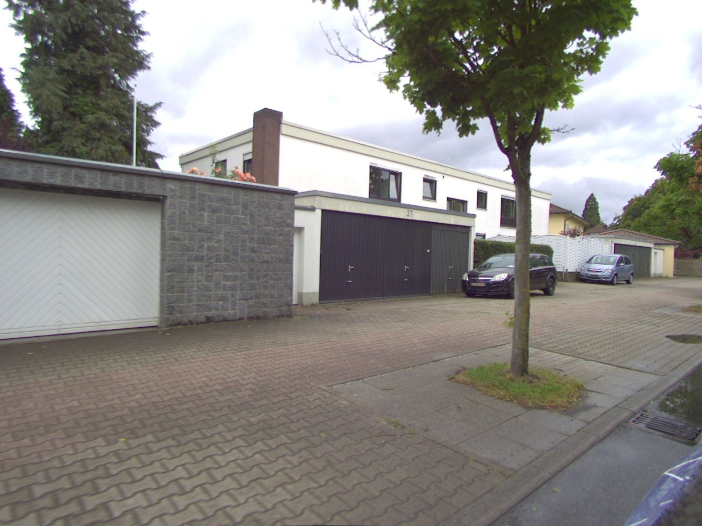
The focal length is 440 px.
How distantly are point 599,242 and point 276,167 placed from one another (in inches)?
812

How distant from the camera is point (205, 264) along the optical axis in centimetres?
710

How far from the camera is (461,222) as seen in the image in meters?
16.4

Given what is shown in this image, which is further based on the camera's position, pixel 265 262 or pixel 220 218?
pixel 265 262

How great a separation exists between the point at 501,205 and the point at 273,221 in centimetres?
2594

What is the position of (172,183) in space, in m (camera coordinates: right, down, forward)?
(-2.81, -1.20, 6.69)

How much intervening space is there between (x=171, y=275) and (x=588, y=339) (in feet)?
23.4

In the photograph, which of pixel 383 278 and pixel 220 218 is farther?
pixel 383 278

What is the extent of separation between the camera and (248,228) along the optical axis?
7641mm

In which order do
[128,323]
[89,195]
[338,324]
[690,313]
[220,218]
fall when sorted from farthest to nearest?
[690,313] → [338,324] → [220,218] → [128,323] → [89,195]

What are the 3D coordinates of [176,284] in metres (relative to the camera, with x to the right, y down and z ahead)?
(-2.78, 0.33, 6.79)

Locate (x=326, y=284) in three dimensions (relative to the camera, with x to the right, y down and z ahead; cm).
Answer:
(-70, 57, 1200)

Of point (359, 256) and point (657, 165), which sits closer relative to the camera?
point (359, 256)

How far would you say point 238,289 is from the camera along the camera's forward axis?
7550 millimetres

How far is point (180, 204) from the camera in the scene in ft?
22.2

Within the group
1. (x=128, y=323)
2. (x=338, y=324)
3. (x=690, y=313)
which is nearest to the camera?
(x=128, y=323)

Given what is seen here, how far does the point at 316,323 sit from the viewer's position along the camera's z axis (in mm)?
7808

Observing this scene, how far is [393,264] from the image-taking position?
13924 millimetres

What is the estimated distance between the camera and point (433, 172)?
2526 cm

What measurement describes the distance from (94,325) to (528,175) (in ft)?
20.5

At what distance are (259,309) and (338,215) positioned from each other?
5030 millimetres

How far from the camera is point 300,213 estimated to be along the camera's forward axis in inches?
443

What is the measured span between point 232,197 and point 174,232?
1183 millimetres
